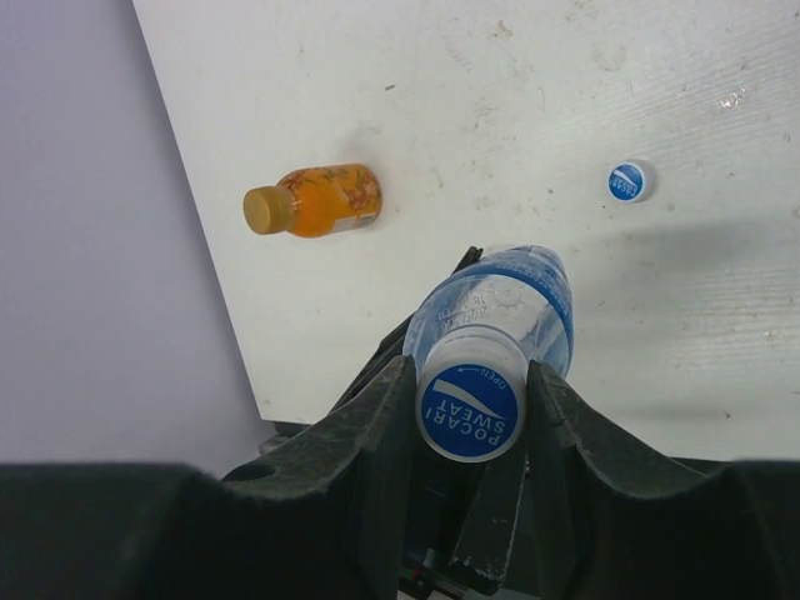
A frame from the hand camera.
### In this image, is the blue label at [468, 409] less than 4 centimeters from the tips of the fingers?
Yes

